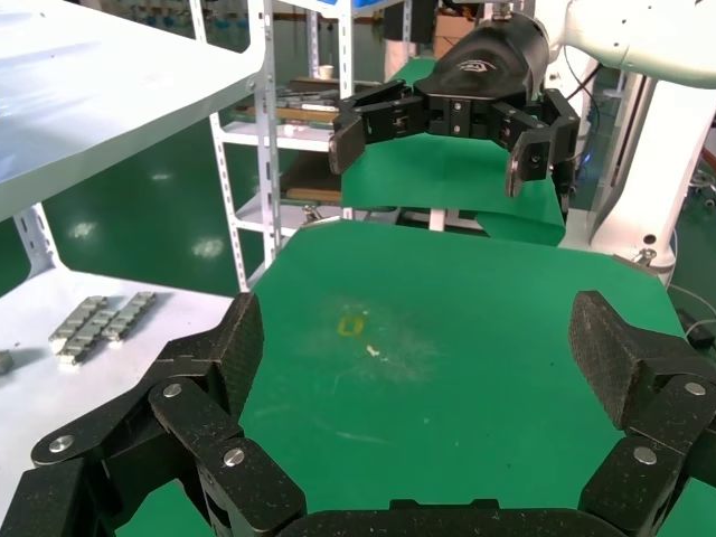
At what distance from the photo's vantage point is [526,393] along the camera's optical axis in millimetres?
545

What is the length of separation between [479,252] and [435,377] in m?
0.319

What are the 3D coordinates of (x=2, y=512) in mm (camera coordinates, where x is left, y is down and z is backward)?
(376, 260, -527)

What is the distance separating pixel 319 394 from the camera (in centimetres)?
53.8

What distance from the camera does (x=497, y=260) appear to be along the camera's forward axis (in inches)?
31.27

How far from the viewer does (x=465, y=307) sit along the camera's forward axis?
683 millimetres

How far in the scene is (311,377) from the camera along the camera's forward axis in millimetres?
560

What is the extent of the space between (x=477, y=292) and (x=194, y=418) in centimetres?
64.8

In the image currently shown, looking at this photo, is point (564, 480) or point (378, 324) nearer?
point (564, 480)

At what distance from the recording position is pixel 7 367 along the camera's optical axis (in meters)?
0.706

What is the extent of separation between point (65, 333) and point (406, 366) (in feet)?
1.726

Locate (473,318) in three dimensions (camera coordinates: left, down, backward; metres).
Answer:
(-0.160, 0.068, -0.660)

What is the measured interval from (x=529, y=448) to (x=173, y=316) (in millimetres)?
589

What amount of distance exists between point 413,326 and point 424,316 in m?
0.028

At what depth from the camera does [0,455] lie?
1.921 ft

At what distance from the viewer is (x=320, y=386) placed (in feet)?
1.801

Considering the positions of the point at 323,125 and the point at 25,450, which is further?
the point at 323,125

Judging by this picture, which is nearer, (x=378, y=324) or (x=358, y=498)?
(x=358, y=498)

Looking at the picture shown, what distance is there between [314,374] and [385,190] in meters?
0.928

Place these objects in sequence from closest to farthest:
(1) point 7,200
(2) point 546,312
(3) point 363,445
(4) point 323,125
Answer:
(1) point 7,200
(3) point 363,445
(2) point 546,312
(4) point 323,125

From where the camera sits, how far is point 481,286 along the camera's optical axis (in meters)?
0.724

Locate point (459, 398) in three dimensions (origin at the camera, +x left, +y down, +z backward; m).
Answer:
(-0.114, 0.146, -0.537)

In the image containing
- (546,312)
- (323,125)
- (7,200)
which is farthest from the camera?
(323,125)
